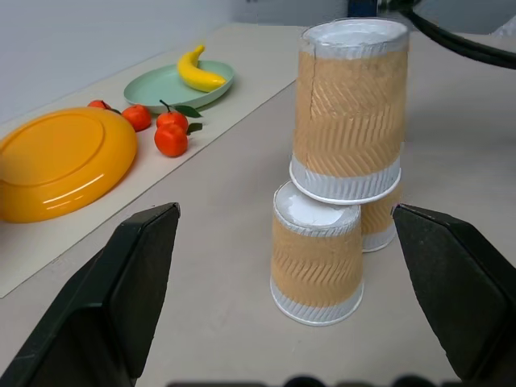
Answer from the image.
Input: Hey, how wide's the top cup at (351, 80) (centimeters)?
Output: 5.7
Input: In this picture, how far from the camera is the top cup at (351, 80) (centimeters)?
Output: 14.6
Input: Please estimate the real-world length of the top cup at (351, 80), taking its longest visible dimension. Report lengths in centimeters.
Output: 9.9
